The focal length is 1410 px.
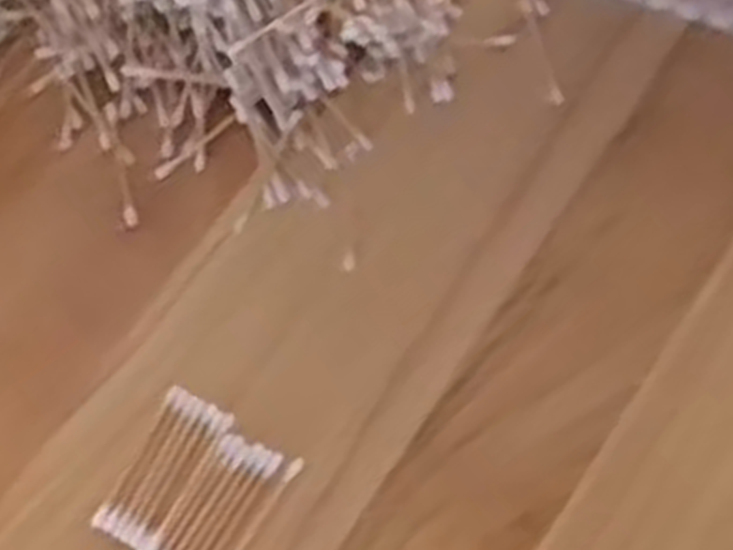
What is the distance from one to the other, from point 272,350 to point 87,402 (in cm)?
8.6

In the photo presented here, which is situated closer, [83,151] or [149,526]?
[149,526]

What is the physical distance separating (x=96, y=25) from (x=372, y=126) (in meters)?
0.147

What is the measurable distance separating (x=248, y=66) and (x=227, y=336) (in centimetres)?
14.0

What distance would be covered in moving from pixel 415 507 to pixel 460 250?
0.132m

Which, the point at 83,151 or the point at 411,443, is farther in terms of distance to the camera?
the point at 83,151

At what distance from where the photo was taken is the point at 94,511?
2.003 ft

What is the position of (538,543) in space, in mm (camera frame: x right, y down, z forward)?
(71, 111, 584)

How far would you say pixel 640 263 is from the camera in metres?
0.646

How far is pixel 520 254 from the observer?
26.20 inches

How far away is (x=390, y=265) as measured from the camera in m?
0.668

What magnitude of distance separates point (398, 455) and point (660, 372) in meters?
0.121

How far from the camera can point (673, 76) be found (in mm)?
686

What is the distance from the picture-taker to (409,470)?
0.615 m

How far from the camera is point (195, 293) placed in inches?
25.85

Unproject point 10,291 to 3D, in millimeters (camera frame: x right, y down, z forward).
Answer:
(-166, 8, 665)

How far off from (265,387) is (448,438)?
8.5cm

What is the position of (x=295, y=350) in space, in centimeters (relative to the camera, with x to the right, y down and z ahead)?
(-3.2, 3.4, 64.4)

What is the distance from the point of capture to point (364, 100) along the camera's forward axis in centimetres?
70.7

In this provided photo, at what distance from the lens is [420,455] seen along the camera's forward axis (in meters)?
0.618
